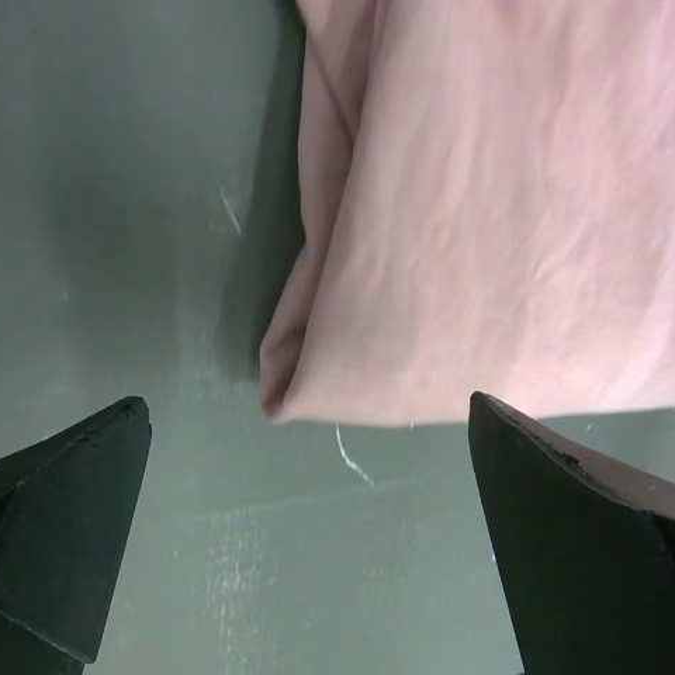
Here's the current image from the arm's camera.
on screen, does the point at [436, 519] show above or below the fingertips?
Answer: below
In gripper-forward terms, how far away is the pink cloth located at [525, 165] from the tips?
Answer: 76 millimeters
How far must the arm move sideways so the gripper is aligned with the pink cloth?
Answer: 70 millimeters right
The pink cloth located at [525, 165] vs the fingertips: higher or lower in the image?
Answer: higher
